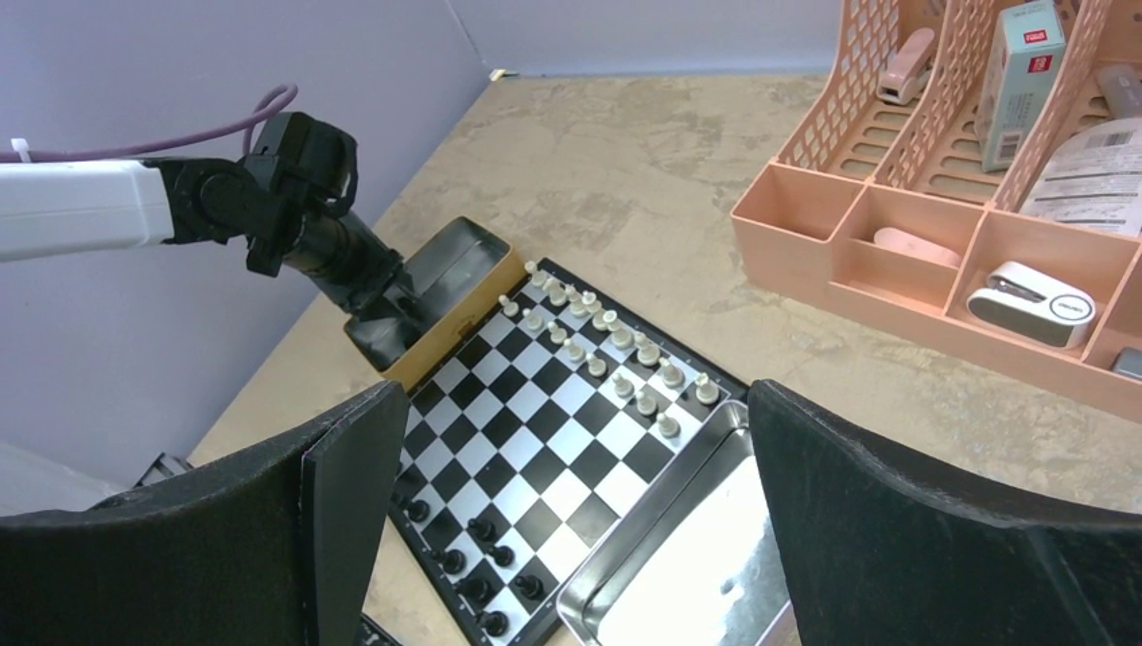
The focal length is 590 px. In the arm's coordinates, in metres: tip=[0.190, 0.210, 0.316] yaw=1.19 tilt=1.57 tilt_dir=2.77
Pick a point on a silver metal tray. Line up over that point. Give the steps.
Silver metal tray: pixel (676, 582)
Going straight down, the gripper lands at: (755, 624)
Gap right in the image ~ -0.051 m
Gap up in the image ~ 0.035 m
Image right, in the arm's axes = (cos(yaw), sin(yaw)) = (cos(1.19), sin(1.19)) = (0.372, 0.928)
Image up, in the arm's axes = (-sin(yaw), cos(yaw)) = (-0.928, 0.372)
Move = gap right * image right + gap up * image up = -0.051 * (0.372, 0.928) + 0.035 * (-0.928, 0.372) = (-0.051, -0.034) m
New position = tip + move = (0.190, 0.210) + (-0.051, -0.034) = (0.139, 0.176) m
Length of the move = sqrt((-0.051)**2 + (-0.034)**2) = 0.061 m
Lined up before the move (within 0.02 m)? 0.061 >= 0.02, so no
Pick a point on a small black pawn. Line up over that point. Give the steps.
Small black pawn: pixel (450, 559)
Going straight down, the gripper lands at: (755, 624)
Gap right in the image ~ -0.226 m
Gap up in the image ~ 0.064 m
Image right, in the arm's axes = (cos(yaw), sin(yaw)) = (cos(1.19), sin(1.19)) = (0.372, 0.928)
Image up, in the arm's axes = (-sin(yaw), cos(yaw)) = (-0.928, 0.372)
Move = gap right * image right + gap up * image up = -0.226 * (0.372, 0.928) + 0.064 * (-0.928, 0.372) = (-0.143, -0.186) m
New position = tip + move = (0.190, 0.210) + (-0.143, -0.186) = (0.047, 0.024) m
Length of the move = sqrt((-0.143)**2 + (-0.186)**2) = 0.235 m
Lined up before the move (within 0.02 m)? 0.235 >= 0.02, so no
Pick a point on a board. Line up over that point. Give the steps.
Board: pixel (533, 454)
Going straight down, the gripper lands at: (755, 624)
Gap right in the image ~ -0.158 m
Gap up in the image ~ 0.145 m
Image right, in the arm's axes = (cos(yaw), sin(yaw)) = (cos(1.19), sin(1.19)) = (0.372, 0.928)
Image up, in the arm's axes = (-sin(yaw), cos(yaw)) = (-0.928, 0.372)
Move = gap right * image right + gap up * image up = -0.158 * (0.372, 0.928) + 0.145 * (-0.928, 0.372) = (-0.193, -0.093) m
New position = tip + move = (0.190, 0.210) + (-0.193, -0.093) = (-0.003, 0.117) m
Length of the move = sqrt((-0.193)**2 + (-0.093)**2) = 0.214 m
Lined up before the move (within 0.02 m)? 0.214 >= 0.02, so no
